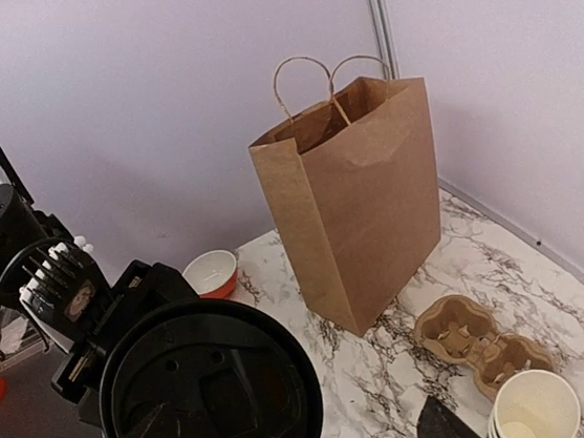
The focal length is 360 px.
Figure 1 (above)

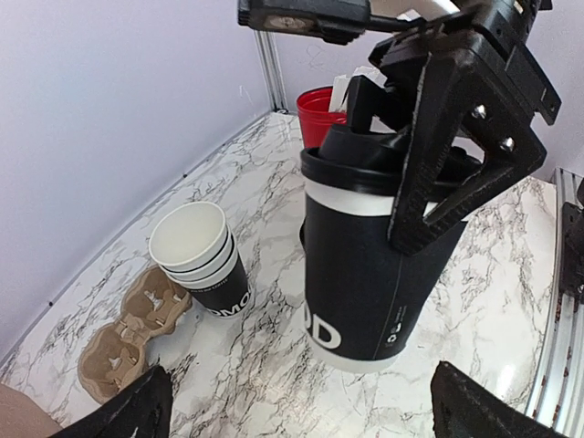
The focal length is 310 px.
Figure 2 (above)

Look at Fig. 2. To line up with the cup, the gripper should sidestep left.
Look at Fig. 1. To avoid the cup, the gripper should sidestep left.
